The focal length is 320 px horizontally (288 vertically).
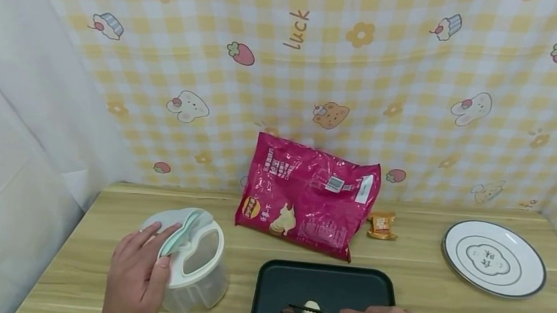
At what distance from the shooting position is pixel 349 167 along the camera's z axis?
2.072ft

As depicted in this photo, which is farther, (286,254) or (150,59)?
(286,254)

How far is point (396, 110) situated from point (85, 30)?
0.528 metres

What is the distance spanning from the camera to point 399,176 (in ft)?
2.181

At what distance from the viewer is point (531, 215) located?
70.9 centimetres

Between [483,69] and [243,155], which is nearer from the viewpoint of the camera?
[483,69]

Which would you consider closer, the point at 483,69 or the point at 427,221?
the point at 483,69

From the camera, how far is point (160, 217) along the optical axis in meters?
0.482

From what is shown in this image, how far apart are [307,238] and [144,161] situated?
39.3 centimetres

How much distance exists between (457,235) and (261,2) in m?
0.595

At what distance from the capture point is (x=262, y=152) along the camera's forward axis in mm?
658

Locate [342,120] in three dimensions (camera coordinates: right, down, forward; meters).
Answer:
(0.120, -0.074, 0.598)

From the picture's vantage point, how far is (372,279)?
0.561 metres

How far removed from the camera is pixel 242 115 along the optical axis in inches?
24.11

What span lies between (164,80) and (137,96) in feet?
0.225

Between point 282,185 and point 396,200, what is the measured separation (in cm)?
27.8

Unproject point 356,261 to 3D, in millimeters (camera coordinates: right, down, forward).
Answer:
(150, 224, 598)

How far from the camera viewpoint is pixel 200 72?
54.1 centimetres

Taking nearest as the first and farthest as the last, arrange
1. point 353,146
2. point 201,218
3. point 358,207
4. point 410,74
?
point 201,218 < point 410,74 < point 358,207 < point 353,146

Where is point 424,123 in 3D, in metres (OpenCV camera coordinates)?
(0.268, -0.066, 0.586)

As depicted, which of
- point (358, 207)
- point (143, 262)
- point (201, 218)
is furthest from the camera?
point (358, 207)

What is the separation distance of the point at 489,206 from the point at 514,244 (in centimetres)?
11.1

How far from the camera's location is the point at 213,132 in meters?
0.632
